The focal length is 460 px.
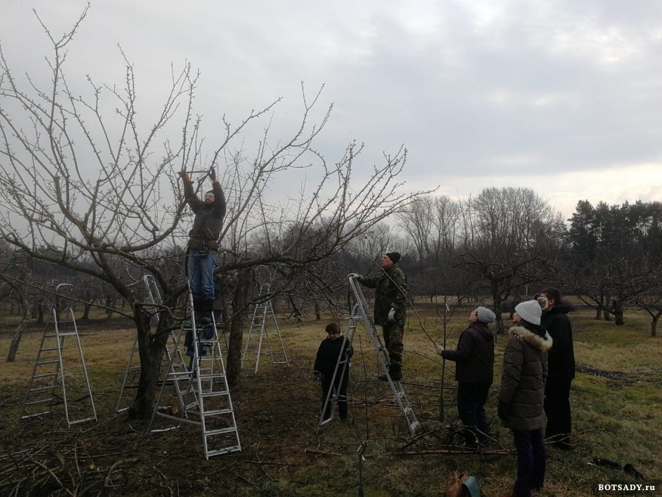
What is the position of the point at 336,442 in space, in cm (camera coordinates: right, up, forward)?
(6, -232, 552)

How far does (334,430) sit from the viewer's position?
235 inches

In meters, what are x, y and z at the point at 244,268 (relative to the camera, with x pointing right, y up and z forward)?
(-1.24, -0.29, 6.59)

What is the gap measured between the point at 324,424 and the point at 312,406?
1024 millimetres

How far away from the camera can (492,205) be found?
1849 inches

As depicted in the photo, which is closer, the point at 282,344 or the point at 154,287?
the point at 154,287

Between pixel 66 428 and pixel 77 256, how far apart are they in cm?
257

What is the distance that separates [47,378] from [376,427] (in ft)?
26.1

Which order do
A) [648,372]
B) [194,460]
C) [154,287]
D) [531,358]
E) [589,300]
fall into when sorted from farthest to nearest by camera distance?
1. [589,300]
2. [648,372]
3. [154,287]
4. [194,460]
5. [531,358]

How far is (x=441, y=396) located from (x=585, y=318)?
853 inches

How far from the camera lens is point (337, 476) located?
4602 millimetres

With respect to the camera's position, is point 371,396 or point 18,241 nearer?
point 18,241

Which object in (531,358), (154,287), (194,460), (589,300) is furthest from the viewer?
(589,300)

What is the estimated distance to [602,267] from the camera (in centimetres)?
2331

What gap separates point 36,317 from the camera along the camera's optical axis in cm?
3234

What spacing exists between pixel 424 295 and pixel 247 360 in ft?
49.1

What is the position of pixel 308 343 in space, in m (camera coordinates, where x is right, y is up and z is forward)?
(-0.72, -3.09, 15.05)

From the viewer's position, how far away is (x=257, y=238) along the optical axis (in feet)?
29.1

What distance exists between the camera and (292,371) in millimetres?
10094

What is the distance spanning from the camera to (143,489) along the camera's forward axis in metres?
4.25

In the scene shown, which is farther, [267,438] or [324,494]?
[267,438]

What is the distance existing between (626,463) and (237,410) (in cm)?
495

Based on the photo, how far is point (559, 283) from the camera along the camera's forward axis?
2098 cm
